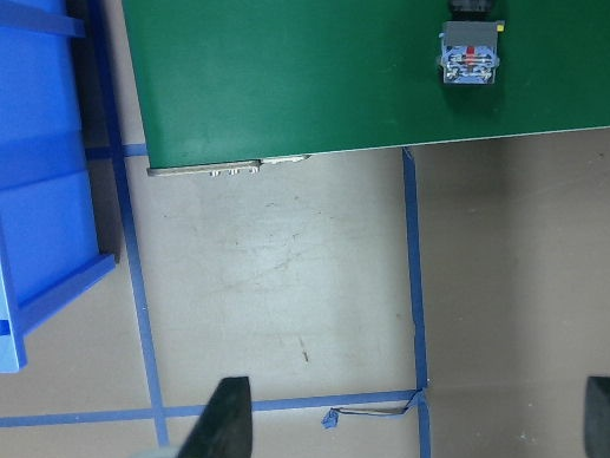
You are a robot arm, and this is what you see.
left/right shift for the blue bin at pixel (51, 260): 25.0 centimeters left.
forward gripper travel left to the blue bin at pixel (51, 260): 22.9 centimeters.
